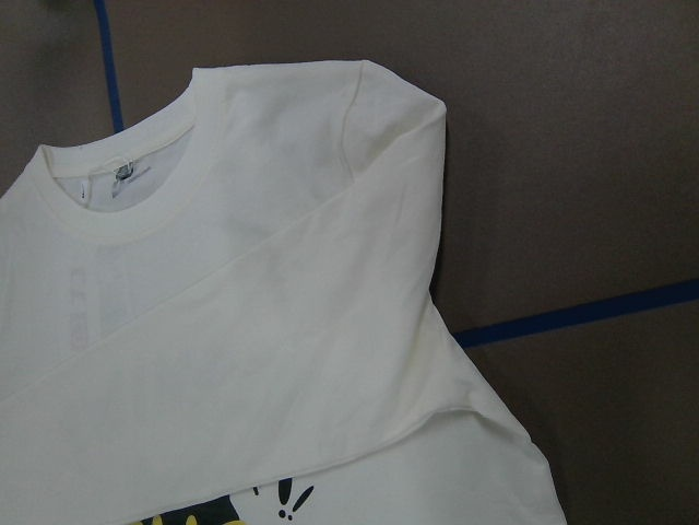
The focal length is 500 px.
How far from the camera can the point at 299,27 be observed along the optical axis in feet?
1.158

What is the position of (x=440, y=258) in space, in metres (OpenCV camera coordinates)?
(0.054, -0.001, 0.304)

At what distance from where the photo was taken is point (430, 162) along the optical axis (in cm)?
30.5

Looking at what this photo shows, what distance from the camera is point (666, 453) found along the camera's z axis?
0.253m

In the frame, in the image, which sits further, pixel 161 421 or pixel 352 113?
pixel 161 421

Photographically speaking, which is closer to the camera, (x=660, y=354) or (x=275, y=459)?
(x=660, y=354)

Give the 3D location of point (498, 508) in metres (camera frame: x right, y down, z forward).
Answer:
(0.081, 0.136, 0.278)

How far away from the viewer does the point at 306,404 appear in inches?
12.71

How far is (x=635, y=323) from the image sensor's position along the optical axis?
0.862 feet

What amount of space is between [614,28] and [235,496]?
367mm

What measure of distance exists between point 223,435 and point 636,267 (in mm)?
274

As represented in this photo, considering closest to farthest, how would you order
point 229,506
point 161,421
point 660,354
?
point 660,354
point 229,506
point 161,421

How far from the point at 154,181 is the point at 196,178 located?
1.55 inches

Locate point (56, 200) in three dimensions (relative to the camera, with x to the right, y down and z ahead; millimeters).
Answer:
(-249, -51, 426)

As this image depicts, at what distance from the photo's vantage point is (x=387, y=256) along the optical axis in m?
0.312

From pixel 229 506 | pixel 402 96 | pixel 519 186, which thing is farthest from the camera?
pixel 229 506

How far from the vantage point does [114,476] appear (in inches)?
14.75

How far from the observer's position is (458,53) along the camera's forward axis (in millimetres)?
310

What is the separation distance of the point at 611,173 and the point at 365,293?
155 millimetres

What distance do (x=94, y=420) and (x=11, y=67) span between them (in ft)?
1.080

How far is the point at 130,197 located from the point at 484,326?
0.285 m

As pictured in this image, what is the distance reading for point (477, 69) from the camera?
30.5cm
